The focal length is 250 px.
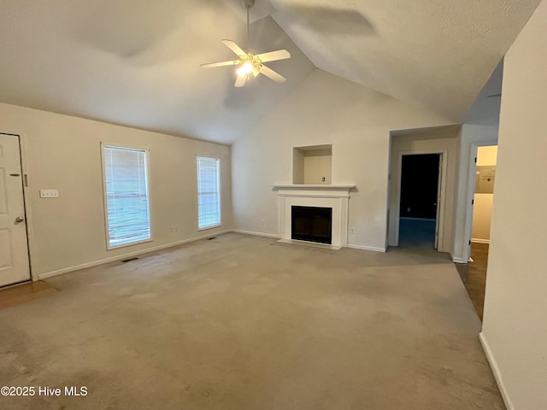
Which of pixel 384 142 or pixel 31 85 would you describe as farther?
pixel 384 142

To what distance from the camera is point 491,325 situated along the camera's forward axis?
74.7 inches

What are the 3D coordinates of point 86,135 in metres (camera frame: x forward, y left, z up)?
(3.92, 2.96, 1.10)

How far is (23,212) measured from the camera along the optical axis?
3.36m

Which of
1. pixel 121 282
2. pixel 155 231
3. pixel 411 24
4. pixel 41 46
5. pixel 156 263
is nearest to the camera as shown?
pixel 411 24

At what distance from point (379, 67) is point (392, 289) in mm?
2809

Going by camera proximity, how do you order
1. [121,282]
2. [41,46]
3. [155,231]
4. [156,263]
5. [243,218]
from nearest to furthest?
[41,46] → [121,282] → [156,263] → [155,231] → [243,218]

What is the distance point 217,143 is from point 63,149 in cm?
325

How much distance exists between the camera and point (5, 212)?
10.6 ft

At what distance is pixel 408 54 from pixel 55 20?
11.6 ft

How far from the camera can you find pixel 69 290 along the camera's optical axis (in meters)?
3.11

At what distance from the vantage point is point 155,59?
11.1 ft

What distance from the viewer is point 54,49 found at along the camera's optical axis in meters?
2.75

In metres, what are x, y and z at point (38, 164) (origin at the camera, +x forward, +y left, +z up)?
(3.45, 3.29, 0.57)

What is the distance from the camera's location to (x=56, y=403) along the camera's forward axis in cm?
152

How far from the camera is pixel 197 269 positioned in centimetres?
385

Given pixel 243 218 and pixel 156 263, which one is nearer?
pixel 156 263

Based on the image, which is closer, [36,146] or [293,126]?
[36,146]

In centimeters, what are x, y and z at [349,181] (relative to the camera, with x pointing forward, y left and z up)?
(511, -156, 49)

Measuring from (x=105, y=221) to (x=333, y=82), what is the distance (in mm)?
5036

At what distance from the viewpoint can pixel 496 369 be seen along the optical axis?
1.70 m

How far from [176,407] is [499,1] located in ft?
9.75

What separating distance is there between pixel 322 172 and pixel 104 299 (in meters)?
4.82
